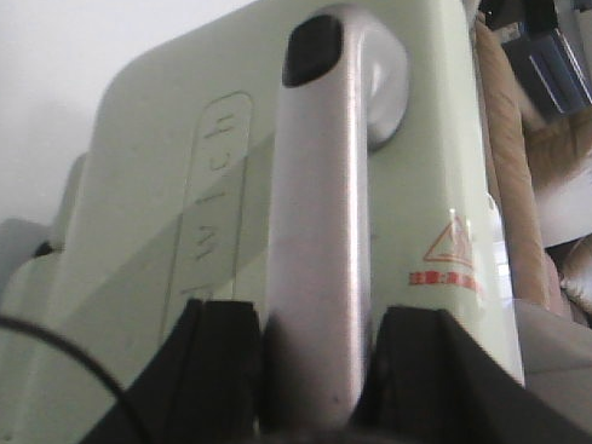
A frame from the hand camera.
Of pixel (x=518, y=178) and pixel (x=249, y=375), the one sitting further away is pixel (x=518, y=178).
The scene depth at pixel (x=391, y=53) is 13.9 centimeters.
Pixel (x=220, y=167) and pixel (x=173, y=361) sit about 10.7 centimeters from each other.
Of pixel (x=220, y=167) and pixel (x=199, y=4), the one with the larger depth is pixel (x=199, y=4).
Comparing pixel (x=104, y=84) with pixel (x=173, y=361), the nearer to the camera is pixel (x=173, y=361).
